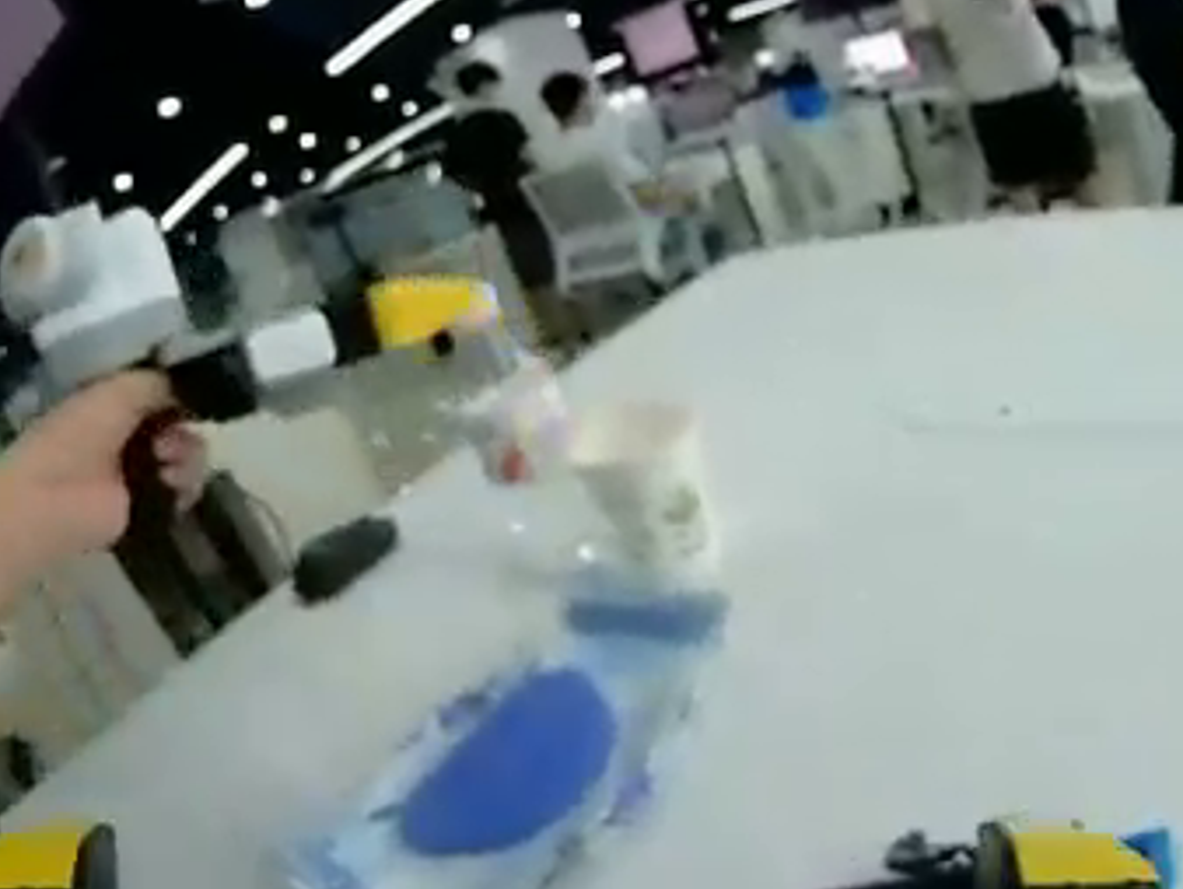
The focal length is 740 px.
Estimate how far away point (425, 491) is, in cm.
67.3
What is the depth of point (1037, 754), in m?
0.21
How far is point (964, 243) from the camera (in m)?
0.75
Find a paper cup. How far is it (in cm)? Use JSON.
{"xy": [638, 453], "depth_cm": 37.7}
